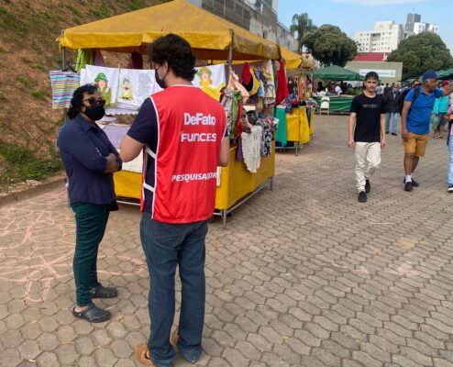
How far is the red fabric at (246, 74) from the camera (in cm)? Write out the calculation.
Endpoints: (244, 63), (247, 85)
Real size ≈ 32.4 cm
Apparent size = √((247 - 244)² + (85 - 63)²) = 22 px
Focal length ≈ 410 px
Depth = focal length × real size / apparent size = 410 × 32.4 / 22 = 603.8 cm
